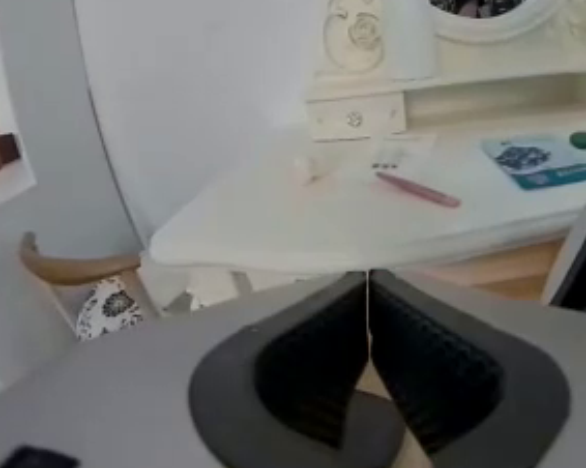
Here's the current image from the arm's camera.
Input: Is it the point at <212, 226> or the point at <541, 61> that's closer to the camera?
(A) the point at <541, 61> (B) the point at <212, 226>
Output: (B) the point at <212, 226>
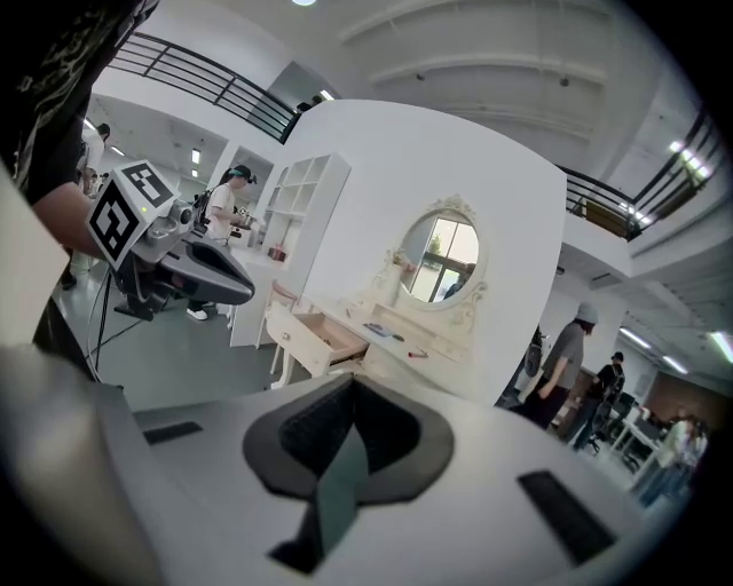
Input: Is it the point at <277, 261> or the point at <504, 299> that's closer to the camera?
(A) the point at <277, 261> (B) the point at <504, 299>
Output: (B) the point at <504, 299>
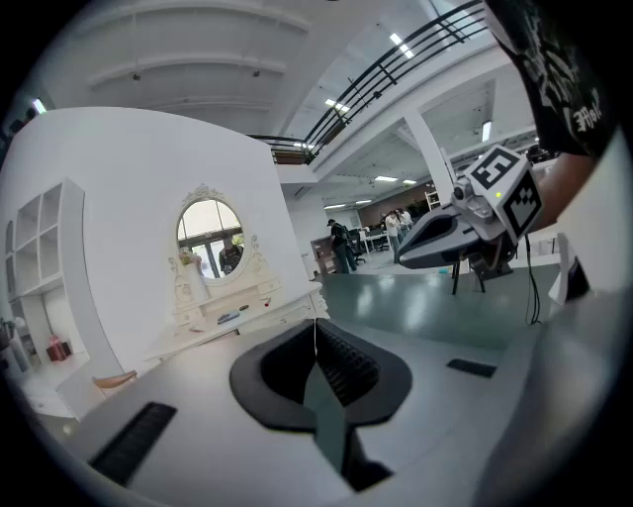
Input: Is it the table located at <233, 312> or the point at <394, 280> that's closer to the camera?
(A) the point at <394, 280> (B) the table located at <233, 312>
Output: (B) the table located at <233, 312>
